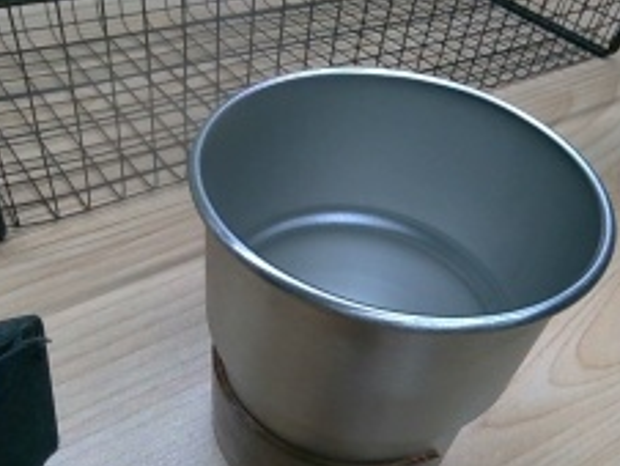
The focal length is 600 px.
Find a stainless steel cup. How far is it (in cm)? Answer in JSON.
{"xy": [404, 212], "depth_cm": 15.7}
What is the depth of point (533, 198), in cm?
13.0
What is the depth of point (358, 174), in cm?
15.2
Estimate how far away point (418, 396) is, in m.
0.103
